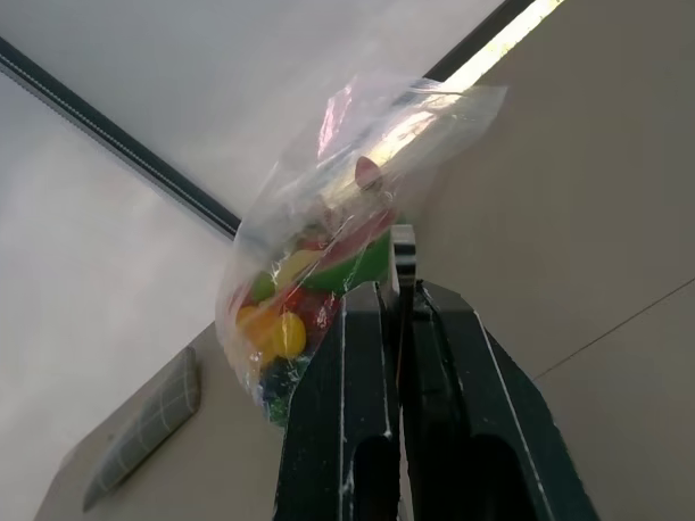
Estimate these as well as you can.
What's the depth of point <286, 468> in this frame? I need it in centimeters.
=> Around 5.6 cm.
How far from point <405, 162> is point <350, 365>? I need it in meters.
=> Around 0.375 m.
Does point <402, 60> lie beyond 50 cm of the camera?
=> Yes.
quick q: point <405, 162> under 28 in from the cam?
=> Yes.
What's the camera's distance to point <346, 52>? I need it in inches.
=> Around 25.3 in.
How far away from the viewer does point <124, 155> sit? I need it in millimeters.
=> Around 719 mm.
